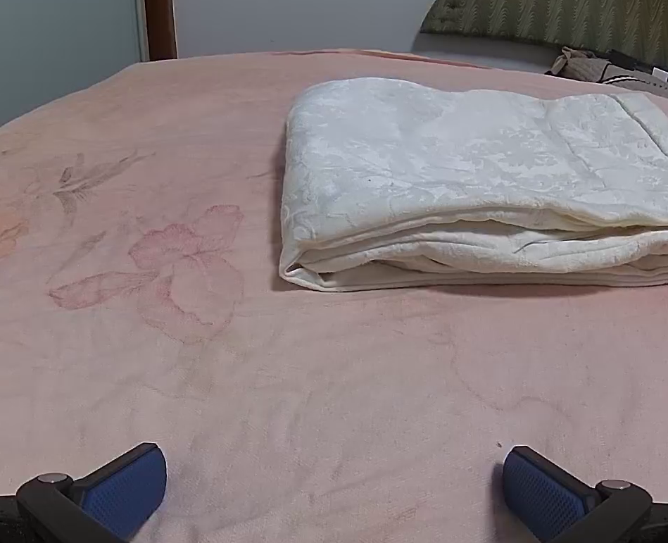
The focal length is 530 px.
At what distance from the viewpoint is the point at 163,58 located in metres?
1.522

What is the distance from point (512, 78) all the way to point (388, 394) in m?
0.540

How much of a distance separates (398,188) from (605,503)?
15.8 cm

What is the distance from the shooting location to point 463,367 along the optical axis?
17.9 centimetres

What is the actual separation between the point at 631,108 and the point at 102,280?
1.220 ft

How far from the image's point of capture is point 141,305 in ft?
0.665

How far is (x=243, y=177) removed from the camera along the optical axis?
1.010ft

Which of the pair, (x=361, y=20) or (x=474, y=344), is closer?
(x=474, y=344)

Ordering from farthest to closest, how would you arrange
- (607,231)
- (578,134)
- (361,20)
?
(361,20) → (578,134) → (607,231)

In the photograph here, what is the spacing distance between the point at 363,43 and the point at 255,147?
125.1 cm

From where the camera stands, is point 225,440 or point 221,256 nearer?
point 225,440

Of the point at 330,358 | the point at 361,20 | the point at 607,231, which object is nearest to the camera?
the point at 330,358

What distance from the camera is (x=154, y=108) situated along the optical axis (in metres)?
0.437

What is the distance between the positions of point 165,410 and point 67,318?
2.73 inches

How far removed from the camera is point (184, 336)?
188 millimetres

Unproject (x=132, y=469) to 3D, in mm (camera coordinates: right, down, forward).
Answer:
(-50, 47, 115)

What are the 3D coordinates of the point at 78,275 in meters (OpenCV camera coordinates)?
(-0.115, -0.001, 0.218)

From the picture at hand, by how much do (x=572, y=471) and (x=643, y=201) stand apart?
17.3 cm

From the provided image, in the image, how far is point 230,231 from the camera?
0.253 meters

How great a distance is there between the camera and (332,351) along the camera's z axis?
184 mm

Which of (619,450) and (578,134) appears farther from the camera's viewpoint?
(578,134)

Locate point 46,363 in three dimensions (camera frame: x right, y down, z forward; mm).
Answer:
(-106, 31, 170)

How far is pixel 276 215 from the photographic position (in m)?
0.267
